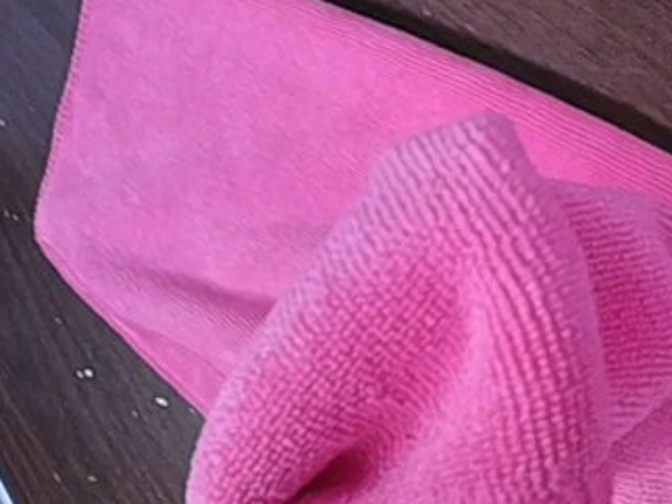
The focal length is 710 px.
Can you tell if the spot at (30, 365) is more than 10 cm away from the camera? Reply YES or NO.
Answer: YES
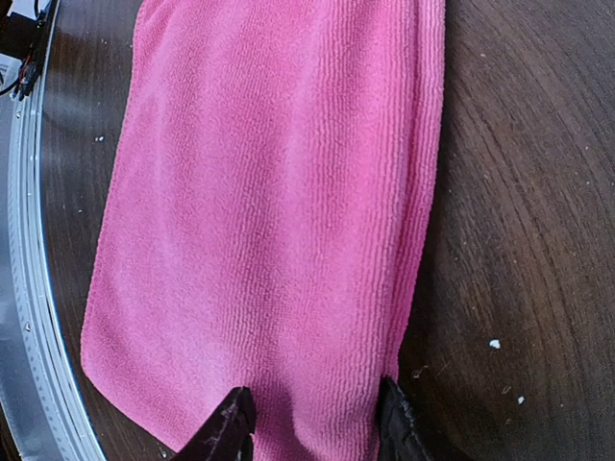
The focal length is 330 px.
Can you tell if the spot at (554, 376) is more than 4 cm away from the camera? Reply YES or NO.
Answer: YES
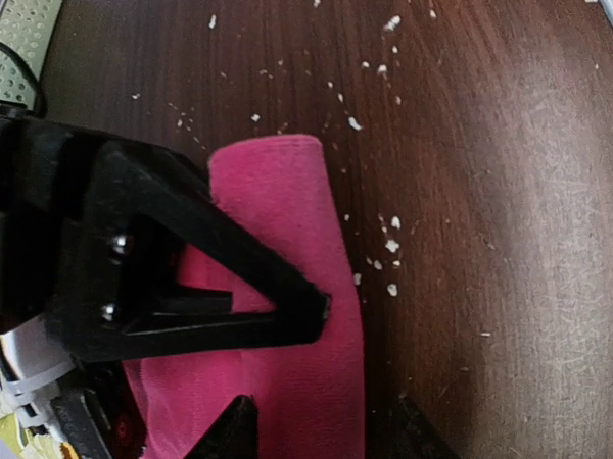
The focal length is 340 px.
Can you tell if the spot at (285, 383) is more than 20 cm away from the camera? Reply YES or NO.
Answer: NO
